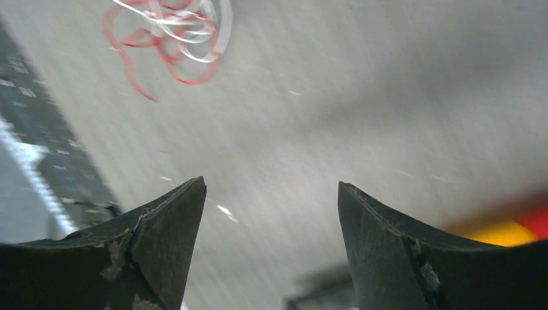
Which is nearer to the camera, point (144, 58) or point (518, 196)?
point (518, 196)

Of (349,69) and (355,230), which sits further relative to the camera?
(349,69)

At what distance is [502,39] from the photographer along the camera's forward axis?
0.214 metres

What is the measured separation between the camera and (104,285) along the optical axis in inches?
2.52

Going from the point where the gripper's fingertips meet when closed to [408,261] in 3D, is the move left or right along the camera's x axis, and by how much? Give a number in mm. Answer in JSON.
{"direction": "right", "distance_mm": 38}

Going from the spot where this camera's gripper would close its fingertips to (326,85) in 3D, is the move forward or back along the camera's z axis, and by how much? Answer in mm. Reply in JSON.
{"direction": "forward", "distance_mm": 112}

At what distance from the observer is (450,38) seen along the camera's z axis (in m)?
0.223

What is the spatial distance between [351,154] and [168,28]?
0.227 meters

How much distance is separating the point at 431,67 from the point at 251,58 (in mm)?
161

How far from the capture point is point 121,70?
0.318 metres

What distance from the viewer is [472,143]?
0.793ft

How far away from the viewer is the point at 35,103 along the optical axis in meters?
0.370

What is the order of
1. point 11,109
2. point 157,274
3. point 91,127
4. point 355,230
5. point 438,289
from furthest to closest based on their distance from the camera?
1. point 11,109
2. point 91,127
3. point 355,230
4. point 157,274
5. point 438,289

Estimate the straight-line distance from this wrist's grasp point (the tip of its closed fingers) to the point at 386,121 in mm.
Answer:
157

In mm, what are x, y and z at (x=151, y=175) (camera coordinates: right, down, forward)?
(-158, 26, 354)

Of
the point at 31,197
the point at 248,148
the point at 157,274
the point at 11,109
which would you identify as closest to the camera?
the point at 157,274

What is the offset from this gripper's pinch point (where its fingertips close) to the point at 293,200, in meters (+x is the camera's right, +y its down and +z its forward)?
(0.022, 0.032, 0.159)

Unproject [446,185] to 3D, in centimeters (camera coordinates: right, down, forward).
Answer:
(16.0, 2.7, 25.8)

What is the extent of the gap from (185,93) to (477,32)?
0.274 meters

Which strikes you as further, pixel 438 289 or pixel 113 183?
pixel 113 183

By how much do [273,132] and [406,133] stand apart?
127 mm

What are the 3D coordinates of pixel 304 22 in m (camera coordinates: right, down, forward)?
(0.026, -0.120, 0.250)

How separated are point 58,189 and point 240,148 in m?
0.306

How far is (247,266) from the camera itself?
0.356m

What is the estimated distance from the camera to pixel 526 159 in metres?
0.235

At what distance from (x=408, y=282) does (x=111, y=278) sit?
0.243 feet

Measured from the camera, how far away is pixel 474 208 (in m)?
0.258
